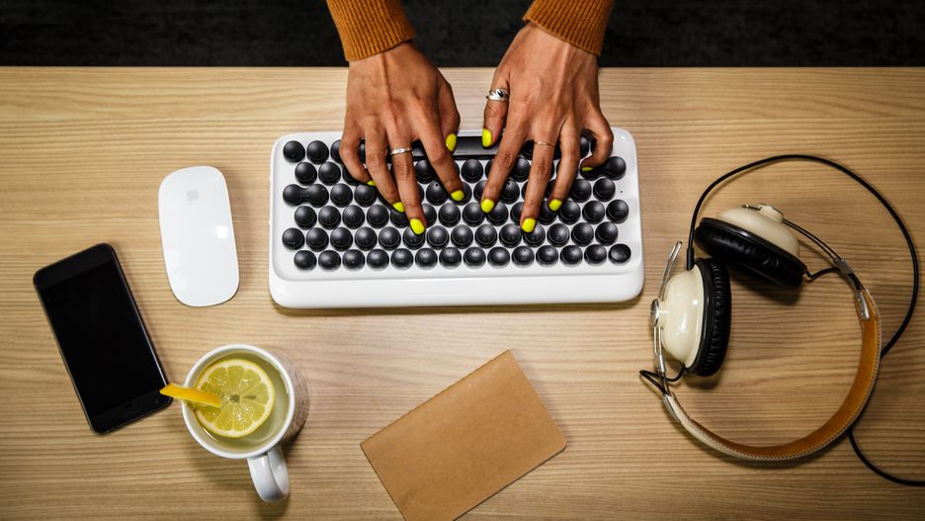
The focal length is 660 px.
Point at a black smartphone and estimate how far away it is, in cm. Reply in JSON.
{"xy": [102, 337], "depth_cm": 52.2}
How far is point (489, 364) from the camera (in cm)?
51.7
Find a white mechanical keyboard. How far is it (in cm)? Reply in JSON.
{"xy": [457, 235], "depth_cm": 49.9}
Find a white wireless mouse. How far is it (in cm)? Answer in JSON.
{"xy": [198, 236], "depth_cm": 52.8}
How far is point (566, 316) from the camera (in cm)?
52.6
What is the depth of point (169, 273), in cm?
52.5
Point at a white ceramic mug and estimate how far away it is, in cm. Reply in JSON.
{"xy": [268, 449], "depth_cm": 45.8}
